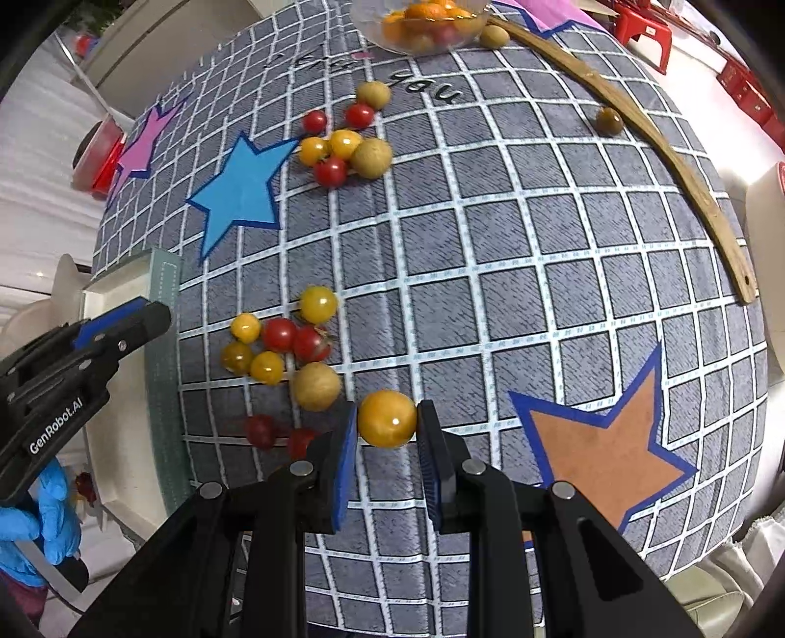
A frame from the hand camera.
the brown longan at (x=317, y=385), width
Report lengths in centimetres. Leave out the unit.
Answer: 2.8
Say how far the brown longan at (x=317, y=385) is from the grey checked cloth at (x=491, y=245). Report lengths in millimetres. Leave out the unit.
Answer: 123
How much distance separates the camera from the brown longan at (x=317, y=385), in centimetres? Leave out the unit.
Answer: 15.5
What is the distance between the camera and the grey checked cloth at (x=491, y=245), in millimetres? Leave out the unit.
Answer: 158
